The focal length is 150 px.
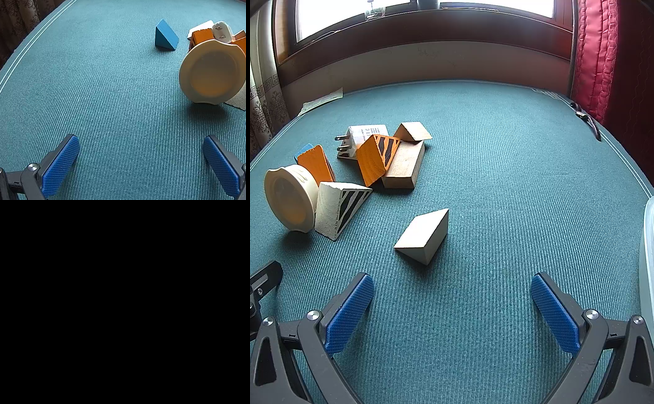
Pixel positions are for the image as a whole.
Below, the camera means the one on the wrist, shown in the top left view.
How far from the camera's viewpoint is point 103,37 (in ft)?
0.647

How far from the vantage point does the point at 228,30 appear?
0.132 m

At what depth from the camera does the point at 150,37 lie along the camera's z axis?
0.187 m

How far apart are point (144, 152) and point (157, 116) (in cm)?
3.3

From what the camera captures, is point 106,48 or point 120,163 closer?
point 120,163

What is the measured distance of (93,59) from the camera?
0.561 feet

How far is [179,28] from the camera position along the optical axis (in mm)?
198

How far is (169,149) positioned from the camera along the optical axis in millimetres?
106

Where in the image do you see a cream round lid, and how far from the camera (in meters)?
[212,71], 0.101 meters

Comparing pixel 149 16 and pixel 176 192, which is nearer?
pixel 176 192

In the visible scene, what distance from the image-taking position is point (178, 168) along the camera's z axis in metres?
0.097

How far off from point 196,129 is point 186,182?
0.153ft

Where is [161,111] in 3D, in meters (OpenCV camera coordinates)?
(0.034, 0.010, 0.125)

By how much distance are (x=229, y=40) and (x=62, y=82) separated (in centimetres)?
20.8

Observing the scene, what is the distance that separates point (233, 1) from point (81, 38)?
49.9cm

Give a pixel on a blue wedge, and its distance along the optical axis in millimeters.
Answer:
(165, 35), 160 millimeters

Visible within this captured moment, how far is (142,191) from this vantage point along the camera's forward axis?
9.1 centimetres

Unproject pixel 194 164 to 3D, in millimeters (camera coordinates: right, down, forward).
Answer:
(54, 51, 97)

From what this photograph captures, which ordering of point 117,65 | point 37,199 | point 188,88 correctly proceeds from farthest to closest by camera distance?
point 117,65 → point 188,88 → point 37,199
